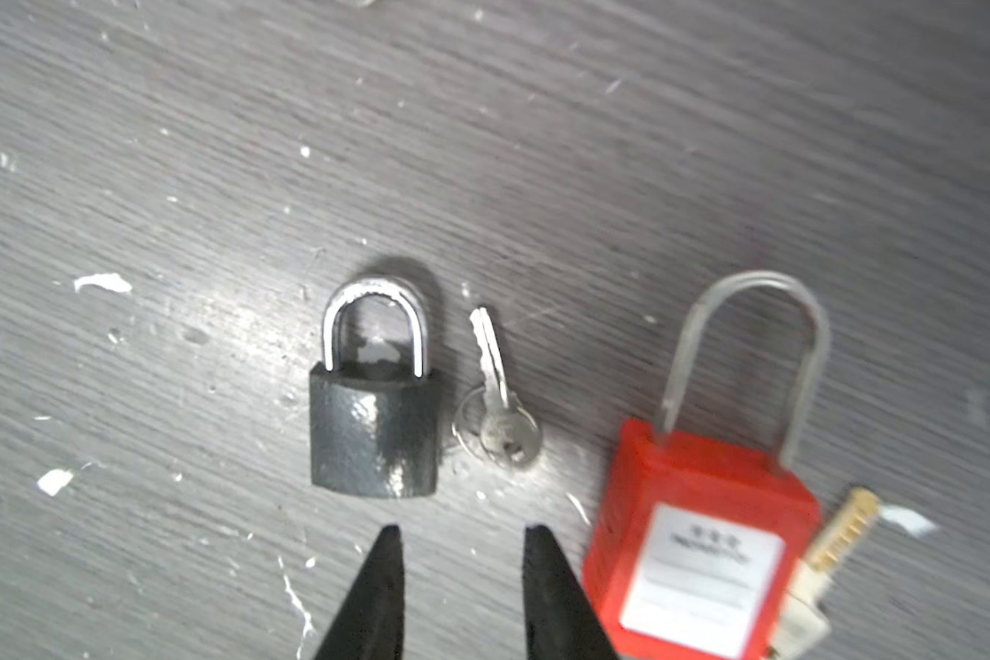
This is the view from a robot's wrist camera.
Operator: Because of the key at pixel (802, 628), which side of the frame is the risky lane, left or right?
Robot: Right.
Operator: Counting pixel columns from the left edge, does the key at pixel (802, 628) come after the middle column?
Robot: Yes.
